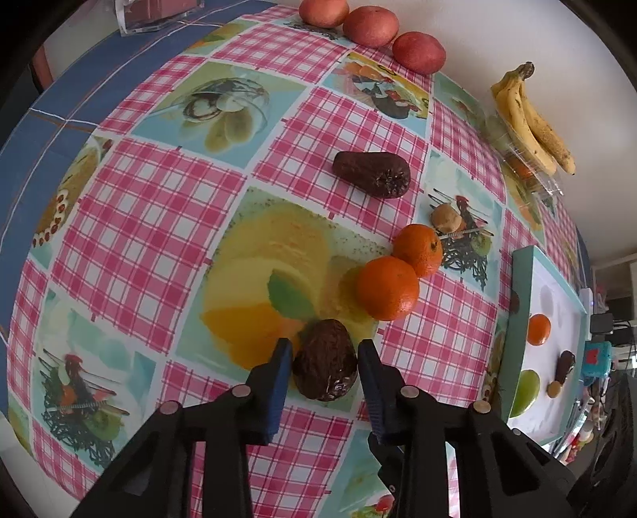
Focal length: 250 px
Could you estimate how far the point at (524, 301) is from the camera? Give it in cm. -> 18.3
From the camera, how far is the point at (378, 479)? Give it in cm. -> 13.8
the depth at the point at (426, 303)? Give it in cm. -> 17.3
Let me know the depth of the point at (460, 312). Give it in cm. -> 18.2
